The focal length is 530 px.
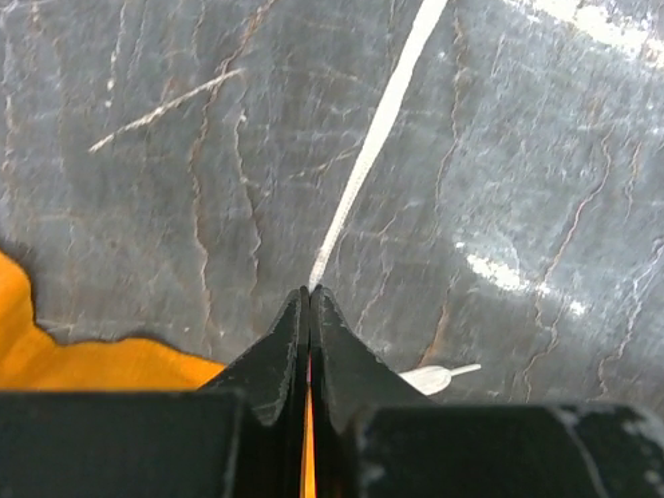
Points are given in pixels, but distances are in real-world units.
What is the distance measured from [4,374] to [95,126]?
0.103 m

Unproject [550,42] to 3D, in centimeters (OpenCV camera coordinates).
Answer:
(7.2, -6.8, 17.2)

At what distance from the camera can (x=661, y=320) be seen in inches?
7.68

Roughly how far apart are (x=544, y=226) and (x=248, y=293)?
0.372 ft

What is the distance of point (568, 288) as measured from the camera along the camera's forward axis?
19.5cm

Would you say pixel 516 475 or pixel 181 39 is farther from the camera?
pixel 181 39

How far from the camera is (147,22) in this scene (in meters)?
0.182

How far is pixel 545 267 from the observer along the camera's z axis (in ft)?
0.635

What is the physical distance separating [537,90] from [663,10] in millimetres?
44

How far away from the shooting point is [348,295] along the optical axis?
204 millimetres

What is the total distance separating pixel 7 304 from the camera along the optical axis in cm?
19.6

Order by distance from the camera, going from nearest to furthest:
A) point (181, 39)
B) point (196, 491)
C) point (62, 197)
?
point (196, 491) → point (181, 39) → point (62, 197)

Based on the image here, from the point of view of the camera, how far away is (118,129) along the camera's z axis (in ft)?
0.634

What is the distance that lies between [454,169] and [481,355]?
0.073 metres

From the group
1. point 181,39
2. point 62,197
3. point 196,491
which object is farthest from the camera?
point 62,197

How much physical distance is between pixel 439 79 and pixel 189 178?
0.098 meters

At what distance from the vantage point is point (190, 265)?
20.6 centimetres

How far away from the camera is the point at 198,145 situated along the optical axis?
0.192m

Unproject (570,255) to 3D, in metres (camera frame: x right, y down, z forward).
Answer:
(0.086, 0.002, 0.191)

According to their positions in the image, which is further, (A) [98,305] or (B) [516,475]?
(A) [98,305]

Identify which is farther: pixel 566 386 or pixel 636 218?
pixel 566 386

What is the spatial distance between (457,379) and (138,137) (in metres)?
0.154

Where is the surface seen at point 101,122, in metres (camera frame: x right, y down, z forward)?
(-0.087, -0.048, 0.193)
